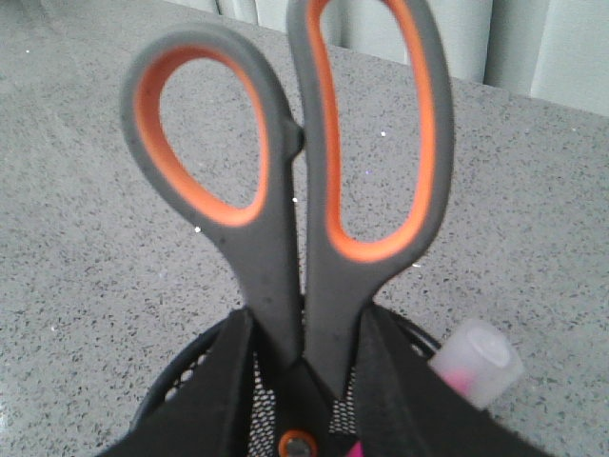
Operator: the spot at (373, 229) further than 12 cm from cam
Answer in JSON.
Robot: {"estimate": true}
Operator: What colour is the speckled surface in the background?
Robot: Grey
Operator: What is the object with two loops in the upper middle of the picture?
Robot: A pair of scissors
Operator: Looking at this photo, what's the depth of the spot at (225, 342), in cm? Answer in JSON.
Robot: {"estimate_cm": 9.5}
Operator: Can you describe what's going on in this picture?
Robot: A pair of scissors with dark grey and orange handles is seen close up, with its handles pointing upward. Behind it are a dark round rim and a small pale, translucent piece with some pink beside it. The background is a grey speckled surface with something white along the top edge.
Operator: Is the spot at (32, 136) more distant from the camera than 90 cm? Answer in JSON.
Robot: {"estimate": false}
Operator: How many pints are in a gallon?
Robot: Eight pints
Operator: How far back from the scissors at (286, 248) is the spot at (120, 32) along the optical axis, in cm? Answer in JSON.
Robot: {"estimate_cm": 48.5}
